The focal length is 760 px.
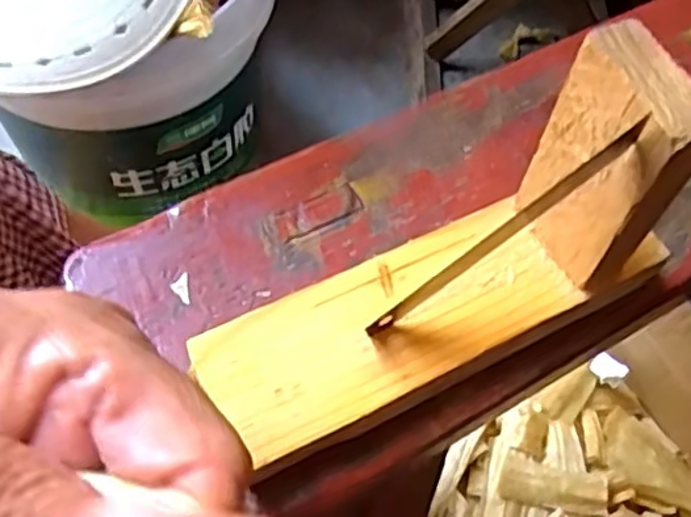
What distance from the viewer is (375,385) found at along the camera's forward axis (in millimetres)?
225

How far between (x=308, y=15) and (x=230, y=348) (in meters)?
0.769

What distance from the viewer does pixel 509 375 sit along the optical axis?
247 mm

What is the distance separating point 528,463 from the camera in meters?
0.489

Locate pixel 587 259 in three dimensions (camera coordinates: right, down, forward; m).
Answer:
(0.074, 0.000, 0.230)

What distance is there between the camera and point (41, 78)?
0.499m

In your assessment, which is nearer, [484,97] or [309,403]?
[309,403]

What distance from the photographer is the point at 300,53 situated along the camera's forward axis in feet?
3.025

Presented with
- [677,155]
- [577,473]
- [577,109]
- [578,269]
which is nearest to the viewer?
[677,155]

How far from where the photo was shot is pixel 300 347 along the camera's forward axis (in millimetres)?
229

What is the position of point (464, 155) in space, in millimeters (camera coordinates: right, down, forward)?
(46, -40, 293)

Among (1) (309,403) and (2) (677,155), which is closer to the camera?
(2) (677,155)

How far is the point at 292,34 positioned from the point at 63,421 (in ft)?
2.730

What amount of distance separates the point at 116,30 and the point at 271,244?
1.014ft

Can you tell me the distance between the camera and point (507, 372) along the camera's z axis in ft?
0.812

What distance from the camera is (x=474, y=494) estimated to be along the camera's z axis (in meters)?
0.490

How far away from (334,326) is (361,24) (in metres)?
0.769

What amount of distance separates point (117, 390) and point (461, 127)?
195 millimetres

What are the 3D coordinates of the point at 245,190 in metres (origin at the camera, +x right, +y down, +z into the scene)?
(-0.037, -0.025, 0.280)

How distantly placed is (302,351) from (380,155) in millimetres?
93

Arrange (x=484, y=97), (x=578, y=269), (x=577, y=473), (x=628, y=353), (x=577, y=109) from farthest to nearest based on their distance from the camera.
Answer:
(x=628, y=353), (x=577, y=473), (x=484, y=97), (x=578, y=269), (x=577, y=109)

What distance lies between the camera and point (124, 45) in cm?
50.5

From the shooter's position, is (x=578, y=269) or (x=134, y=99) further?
(x=134, y=99)
